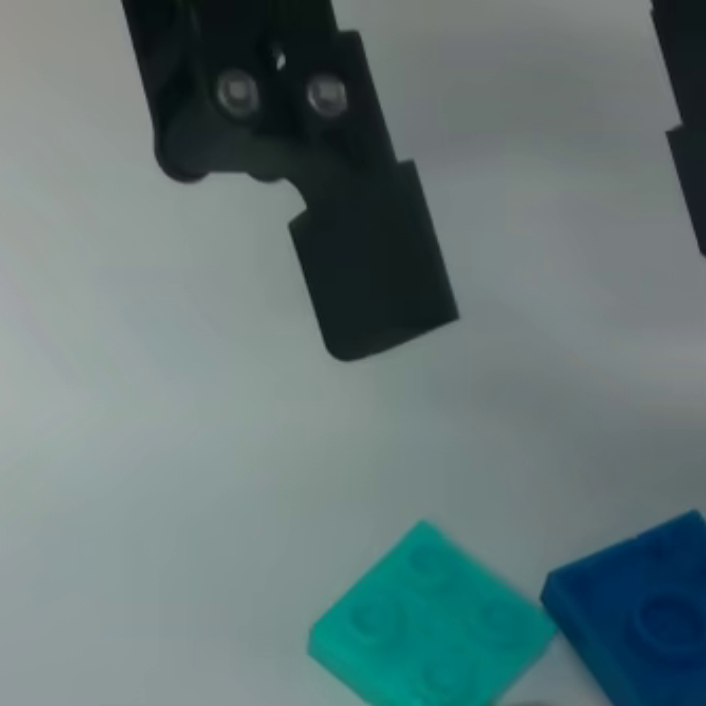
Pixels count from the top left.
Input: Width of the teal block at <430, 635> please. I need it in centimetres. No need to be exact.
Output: 3 centimetres.
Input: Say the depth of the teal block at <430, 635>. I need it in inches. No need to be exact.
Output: 9 inches.
